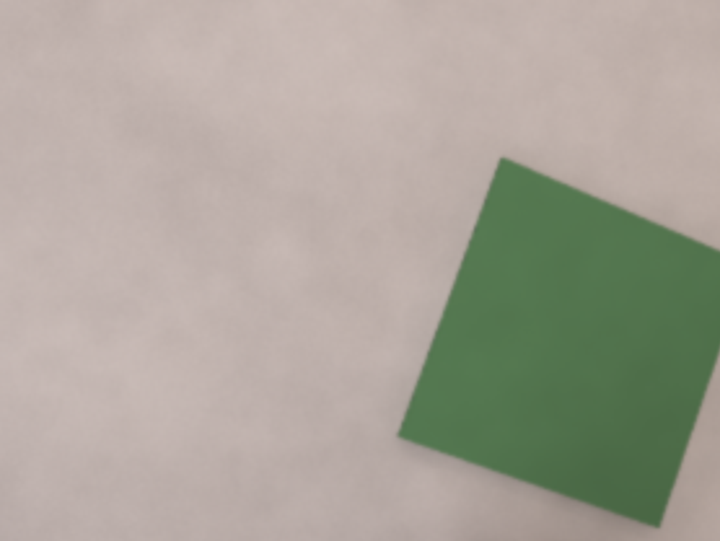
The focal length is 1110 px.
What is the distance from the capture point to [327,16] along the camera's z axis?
0.290 meters

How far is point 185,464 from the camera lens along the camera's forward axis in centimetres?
28.4

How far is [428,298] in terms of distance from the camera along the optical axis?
11.60 inches

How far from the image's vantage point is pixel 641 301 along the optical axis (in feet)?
0.992

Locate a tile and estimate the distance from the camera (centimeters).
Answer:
(576,345), 29.9 centimeters
